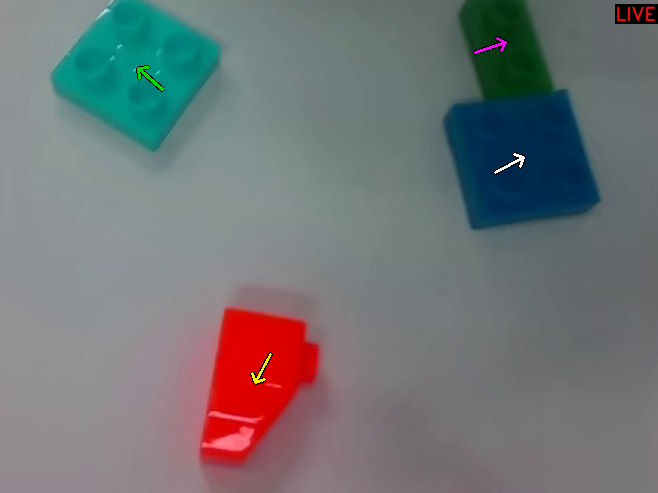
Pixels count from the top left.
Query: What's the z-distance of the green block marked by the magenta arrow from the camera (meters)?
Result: 0.235 meters
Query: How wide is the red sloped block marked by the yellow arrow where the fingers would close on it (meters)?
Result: 0.018 meters
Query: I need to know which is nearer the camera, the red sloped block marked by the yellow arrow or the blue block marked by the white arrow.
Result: the red sloped block
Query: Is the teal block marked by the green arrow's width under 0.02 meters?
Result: no
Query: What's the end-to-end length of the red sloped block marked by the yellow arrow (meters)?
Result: 0.030 meters
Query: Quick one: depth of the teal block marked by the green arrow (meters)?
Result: 0.224 meters
